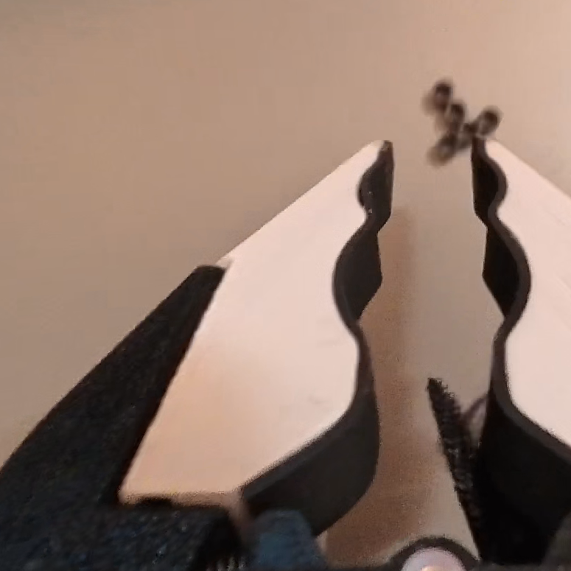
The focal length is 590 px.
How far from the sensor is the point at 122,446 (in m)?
0.077

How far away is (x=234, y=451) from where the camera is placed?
2.90 inches

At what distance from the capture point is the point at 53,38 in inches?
8.79

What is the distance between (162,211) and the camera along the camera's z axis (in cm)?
21.7

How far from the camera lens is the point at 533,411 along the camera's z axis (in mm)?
68

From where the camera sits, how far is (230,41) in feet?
0.681
